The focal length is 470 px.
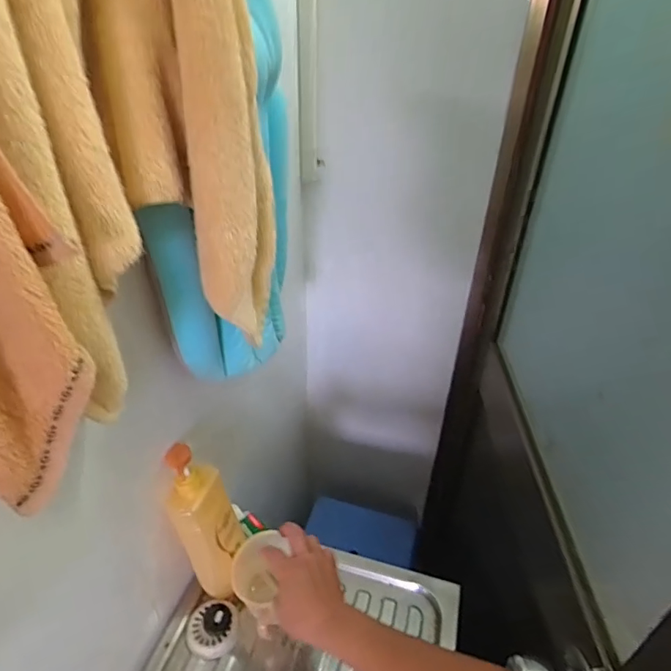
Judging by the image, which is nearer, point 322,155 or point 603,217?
point 603,217

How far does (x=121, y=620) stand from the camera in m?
0.577

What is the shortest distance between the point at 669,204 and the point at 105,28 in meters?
0.439

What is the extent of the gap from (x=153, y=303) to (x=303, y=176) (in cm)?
42.9

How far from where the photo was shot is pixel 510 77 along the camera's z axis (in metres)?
0.641

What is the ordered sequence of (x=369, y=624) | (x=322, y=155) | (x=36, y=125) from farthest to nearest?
(x=322, y=155) → (x=369, y=624) → (x=36, y=125)

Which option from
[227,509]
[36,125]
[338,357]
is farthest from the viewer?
[338,357]

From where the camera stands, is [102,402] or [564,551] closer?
[102,402]

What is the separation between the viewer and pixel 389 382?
101.9 centimetres

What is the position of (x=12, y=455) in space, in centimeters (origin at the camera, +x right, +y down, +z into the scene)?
(-21.1, 7.8, 31.1)

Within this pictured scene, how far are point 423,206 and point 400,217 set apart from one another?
4.5cm

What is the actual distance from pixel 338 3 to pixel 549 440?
683 millimetres

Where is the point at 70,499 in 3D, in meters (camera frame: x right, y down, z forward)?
(-0.249, 0.154, 0.446)

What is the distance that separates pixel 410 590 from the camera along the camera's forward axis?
27.74 inches

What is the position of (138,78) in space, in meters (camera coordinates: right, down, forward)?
(-0.146, -0.189, 0.350)

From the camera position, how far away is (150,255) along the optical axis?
0.459m

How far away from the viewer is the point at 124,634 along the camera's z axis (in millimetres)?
591

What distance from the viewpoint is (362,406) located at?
42.65 inches

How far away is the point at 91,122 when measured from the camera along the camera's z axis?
0.308 m

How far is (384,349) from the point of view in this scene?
3.222 ft

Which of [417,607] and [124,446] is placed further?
[417,607]

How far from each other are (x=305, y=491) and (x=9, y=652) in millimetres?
836

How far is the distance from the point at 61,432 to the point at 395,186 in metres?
0.625
